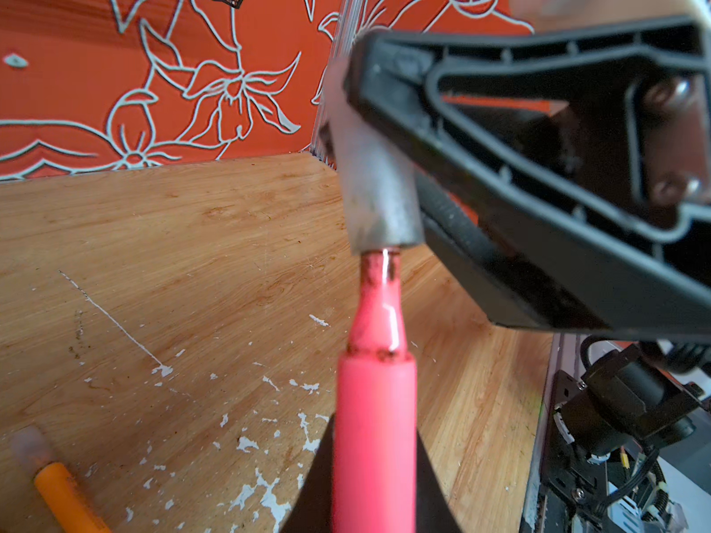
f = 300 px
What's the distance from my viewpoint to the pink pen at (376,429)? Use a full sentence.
The pink pen at (376,429) lies at roughly 5.1 centimetres from the camera.

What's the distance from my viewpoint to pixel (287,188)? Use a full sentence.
Pixel (287,188) lies at roughly 63.6 centimetres from the camera.

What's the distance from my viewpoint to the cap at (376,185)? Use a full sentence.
The cap at (376,185) lies at roughly 6.0 centimetres from the camera.

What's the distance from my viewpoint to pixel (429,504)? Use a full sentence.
Pixel (429,504) lies at roughly 6.4 centimetres from the camera.

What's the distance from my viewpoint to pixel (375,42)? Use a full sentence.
Pixel (375,42) lies at roughly 5.5 centimetres from the camera.

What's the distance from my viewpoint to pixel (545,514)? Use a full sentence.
Pixel (545,514) lies at roughly 31.4 centimetres from the camera.

